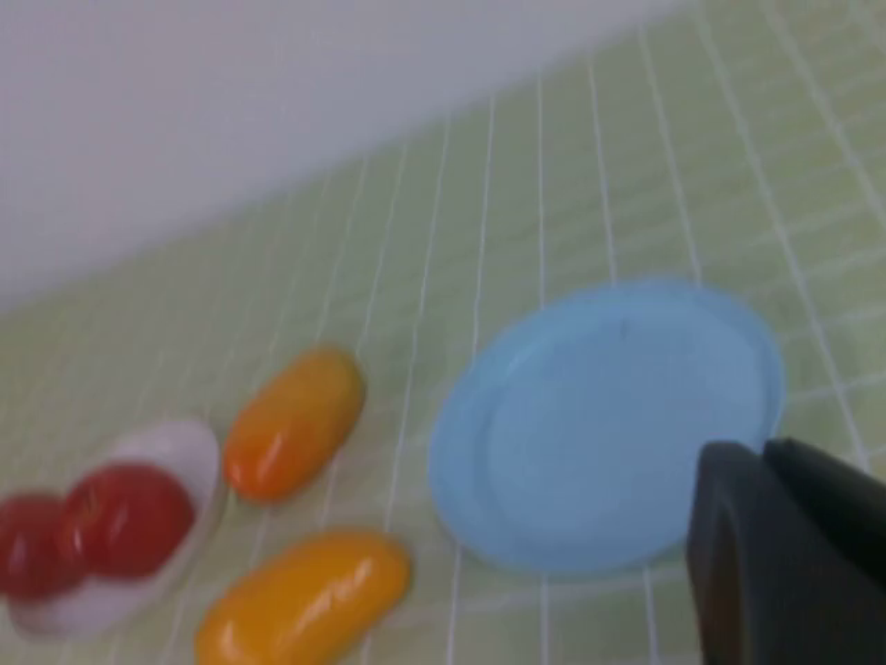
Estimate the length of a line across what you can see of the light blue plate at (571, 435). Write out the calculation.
Physical size ≈ 19.9 cm
Edge pixels: (484, 559), (714, 291)
Apparent size = sqrt((714 - 484)^2 + (559 - 291)^2) = 353 px
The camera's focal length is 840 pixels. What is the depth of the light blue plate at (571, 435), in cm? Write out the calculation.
Distance = focal length * physical size / apparent size = 840 * 19.9 / 353 = 47.4 cm
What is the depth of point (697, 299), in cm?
48.7
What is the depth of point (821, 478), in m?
0.103
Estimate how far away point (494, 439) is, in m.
0.512
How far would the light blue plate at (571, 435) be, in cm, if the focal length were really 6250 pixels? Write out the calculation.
Distance = focal length * physical size / apparent size = 6250 * 19.9 / 353 = 352.3 cm
